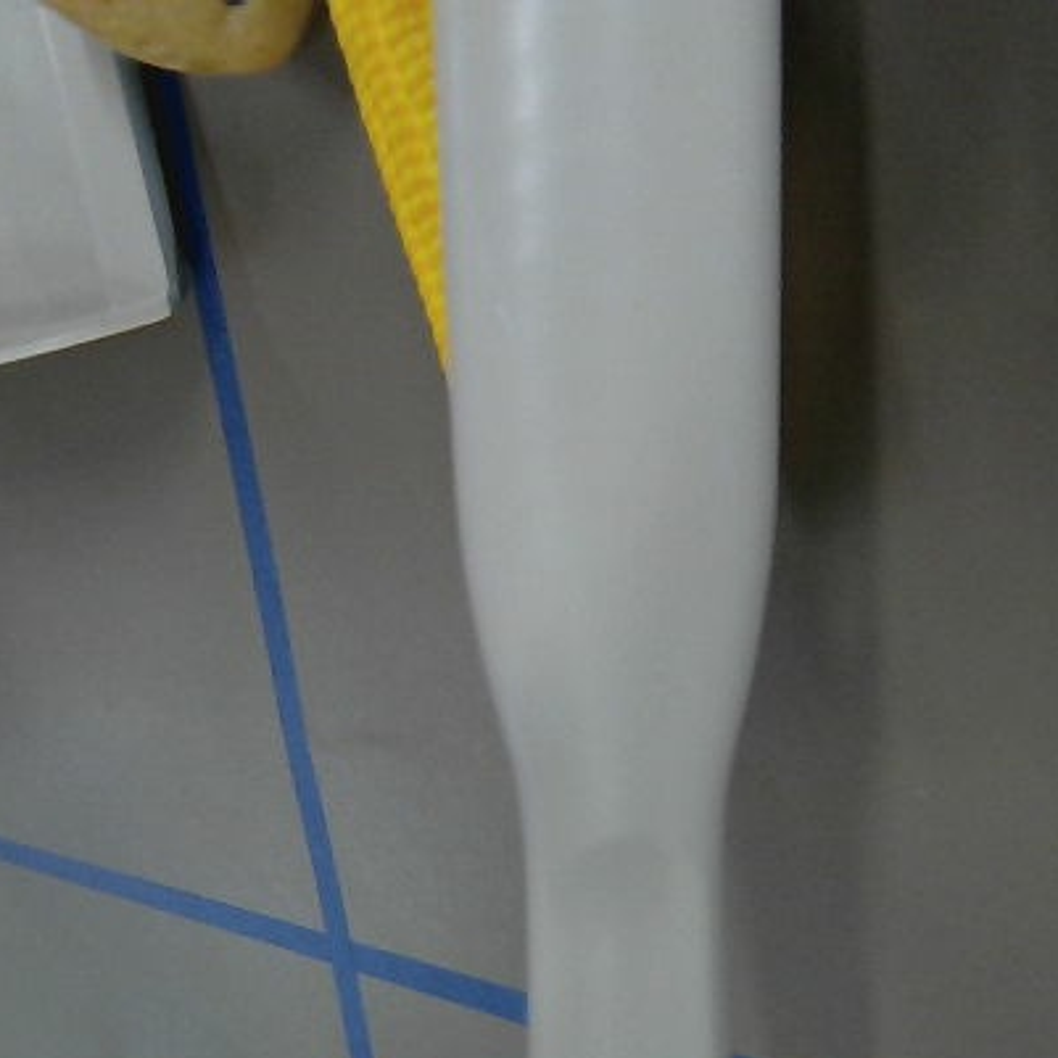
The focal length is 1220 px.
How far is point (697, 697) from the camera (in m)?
0.113
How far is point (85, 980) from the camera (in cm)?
46.3
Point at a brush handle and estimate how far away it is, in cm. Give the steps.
Pixel: (613, 125)
Edge pixels: (481, 633), (755, 633)
Span in the image = 755 - 481 = 274 px
Actual span ≈ 2.6 cm
Distance = focal length * actual span / span in the image = 1220 * 2.6 / 274 = 11.6 cm
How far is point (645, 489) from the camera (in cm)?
11.0
